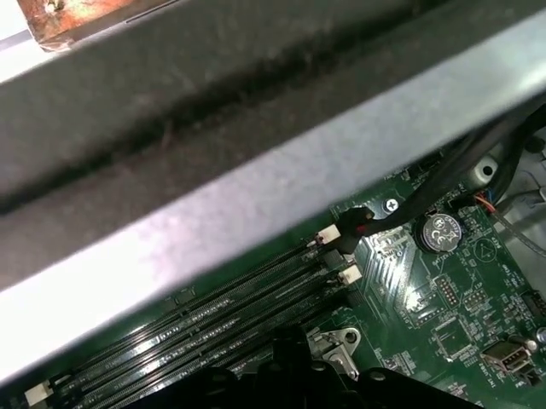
**Question:** Camera-to-point (326, 298) range?
A) 166 mm
B) 284 mm
**Answer:** A)

**Question:** Who is nearer to the camera, point (171, 104) or point (501, 333)?
A) point (501, 333)
B) point (171, 104)
**Answer:** B)

**Question:** in the picture how much farther away point (502, 211) is than point (117, 356)
A) 38 mm
B) 10 mm
C) 5 mm
D) 20 mm
**Answer:** A)

